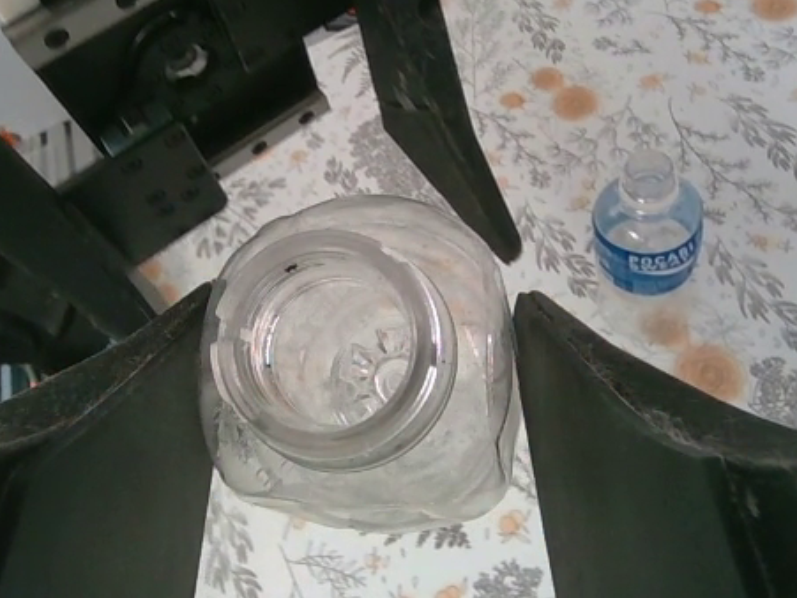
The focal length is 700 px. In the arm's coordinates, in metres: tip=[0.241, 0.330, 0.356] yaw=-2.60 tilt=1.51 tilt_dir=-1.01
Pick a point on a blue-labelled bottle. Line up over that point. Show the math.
Blue-labelled bottle: pixel (645, 230)
Going straight down, the gripper lands at: (375, 302)
Error right in the picture ≈ 0.100 m
Error up in the picture ≈ 0.151 m
Picture right, in the arm's axes = (cos(yaw), sin(yaw)) = (cos(-2.60), sin(-2.60)) = (-0.857, -0.516)
Picture up, in the arm's axes = (-sin(yaw), cos(yaw)) = (0.516, -0.857)
Move = error right × picture right + error up × picture up = 0.100 × (-0.857, -0.516) + 0.151 × (0.516, -0.857) = (-0.008, -0.181) m
New position = tip + move = (0.241, 0.330) + (-0.008, -0.181) = (0.233, 0.149) m
Distance to move = √((-0.008)² + (-0.181)²) = 0.181 m
Lined up to begin with (within 0.02 m)? 0.181 ≥ 0.02, so no
